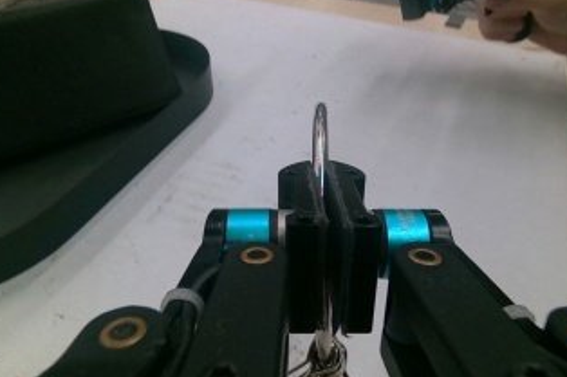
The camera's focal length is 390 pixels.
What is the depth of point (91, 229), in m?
0.244
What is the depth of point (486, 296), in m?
0.063
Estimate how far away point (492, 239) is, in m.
0.241
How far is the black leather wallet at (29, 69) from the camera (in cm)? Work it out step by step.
Real size ~ 9.5 cm
Edges: (18, 7), (44, 146)
Size in pixels = sqrt((44 - 18)**2 + (146 - 7)**2) = 141 px
Depth = focal length * real size / size in pixels = 390 * 9.5 / 141 = 26.3 cm
